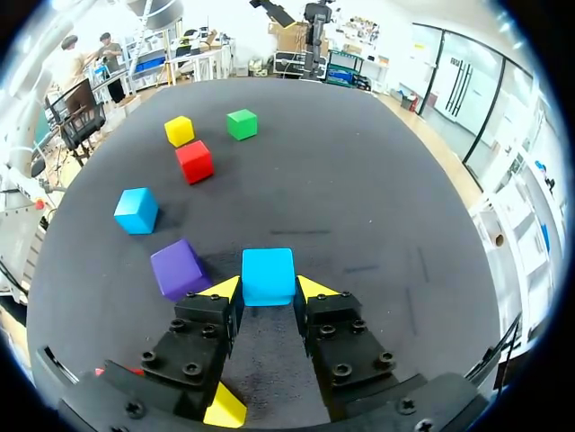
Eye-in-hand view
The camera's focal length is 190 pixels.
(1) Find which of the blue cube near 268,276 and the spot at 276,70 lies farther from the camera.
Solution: the spot at 276,70
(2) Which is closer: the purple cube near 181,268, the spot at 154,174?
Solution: the purple cube near 181,268
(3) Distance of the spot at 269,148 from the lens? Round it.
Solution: 23 centimeters
